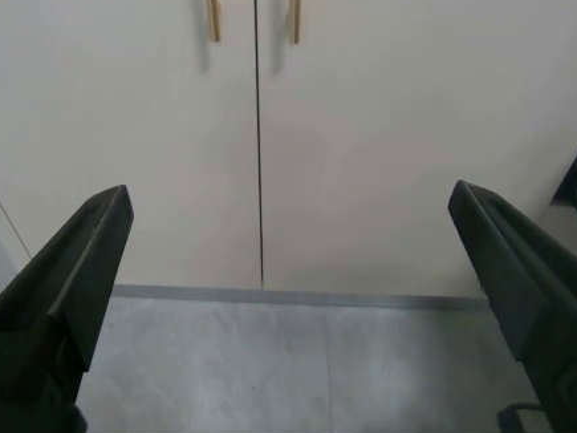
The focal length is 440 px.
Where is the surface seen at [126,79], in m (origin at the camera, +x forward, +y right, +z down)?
(0.496, -0.192, -0.162)

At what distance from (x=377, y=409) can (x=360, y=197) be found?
14.92 inches

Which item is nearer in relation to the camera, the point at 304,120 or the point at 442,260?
the point at 304,120

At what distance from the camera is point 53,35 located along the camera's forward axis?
1.505ft

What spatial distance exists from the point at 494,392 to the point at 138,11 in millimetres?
801

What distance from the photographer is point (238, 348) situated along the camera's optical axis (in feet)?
2.703

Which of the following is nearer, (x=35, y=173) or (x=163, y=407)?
(x=35, y=173)

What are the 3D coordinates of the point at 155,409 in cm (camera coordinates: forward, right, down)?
(72.9, -23.1, 33.5)

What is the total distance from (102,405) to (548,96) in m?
0.809

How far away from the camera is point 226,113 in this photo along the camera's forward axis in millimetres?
529

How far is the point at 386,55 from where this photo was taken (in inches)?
18.74

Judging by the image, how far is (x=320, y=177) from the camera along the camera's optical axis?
1.958 ft

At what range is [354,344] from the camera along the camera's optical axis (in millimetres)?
837

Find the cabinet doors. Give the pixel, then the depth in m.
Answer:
[267,118], 0.533 m

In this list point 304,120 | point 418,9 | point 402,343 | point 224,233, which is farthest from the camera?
point 402,343

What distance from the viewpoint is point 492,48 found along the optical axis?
0.470m

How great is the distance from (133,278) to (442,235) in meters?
0.530

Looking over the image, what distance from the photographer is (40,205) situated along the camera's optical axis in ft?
2.106
